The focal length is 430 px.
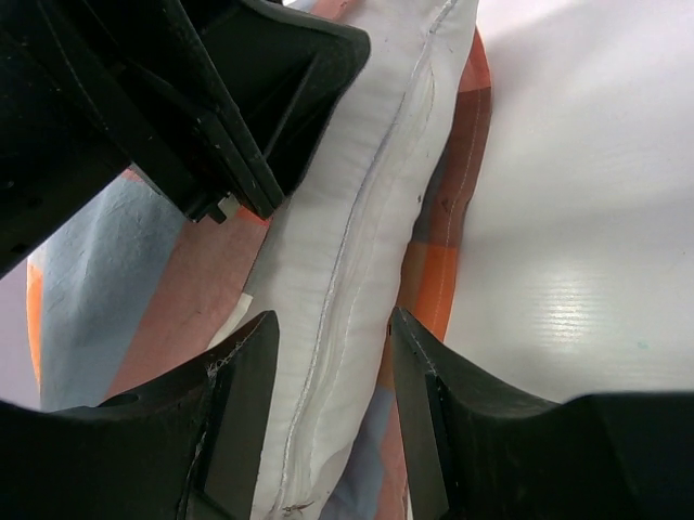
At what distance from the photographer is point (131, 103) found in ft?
0.337

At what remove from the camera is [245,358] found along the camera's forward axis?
10.3 centimetres

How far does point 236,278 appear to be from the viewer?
0.174 metres

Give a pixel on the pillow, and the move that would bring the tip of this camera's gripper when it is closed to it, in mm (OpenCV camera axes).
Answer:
(358, 218), offset (9, -39, 40)

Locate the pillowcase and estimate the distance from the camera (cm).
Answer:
[461,184], 26.1 cm

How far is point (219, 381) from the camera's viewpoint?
0.087 meters

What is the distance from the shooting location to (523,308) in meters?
0.229

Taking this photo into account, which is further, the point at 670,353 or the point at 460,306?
the point at 460,306

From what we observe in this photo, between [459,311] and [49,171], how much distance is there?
0.707 feet

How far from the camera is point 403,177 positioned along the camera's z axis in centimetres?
20.0

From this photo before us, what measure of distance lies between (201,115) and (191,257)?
0.078 m

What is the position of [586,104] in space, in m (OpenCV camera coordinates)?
(0.122, -0.082, 0.218)

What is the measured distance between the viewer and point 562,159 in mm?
223

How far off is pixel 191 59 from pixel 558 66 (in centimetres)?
21.1

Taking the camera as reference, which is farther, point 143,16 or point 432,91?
point 432,91

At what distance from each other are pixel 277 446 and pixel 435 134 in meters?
0.159

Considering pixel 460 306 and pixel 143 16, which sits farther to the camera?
pixel 460 306

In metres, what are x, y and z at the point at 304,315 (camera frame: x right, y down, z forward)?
(-0.020, 0.023, 0.188)

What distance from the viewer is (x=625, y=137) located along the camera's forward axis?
20.1 cm
